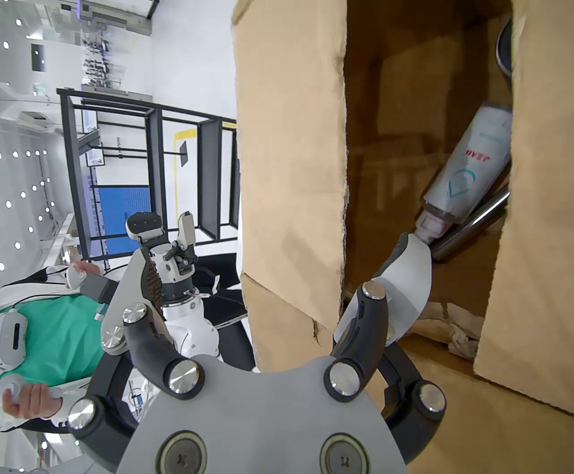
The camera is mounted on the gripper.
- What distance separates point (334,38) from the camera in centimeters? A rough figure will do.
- 11 cm
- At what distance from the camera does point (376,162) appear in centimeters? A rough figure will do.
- 25 cm
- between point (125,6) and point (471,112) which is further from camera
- point (125,6)
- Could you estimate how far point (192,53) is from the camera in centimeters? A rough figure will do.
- 230 cm
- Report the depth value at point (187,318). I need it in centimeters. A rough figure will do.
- 35 cm
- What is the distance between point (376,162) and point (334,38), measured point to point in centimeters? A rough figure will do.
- 17 cm
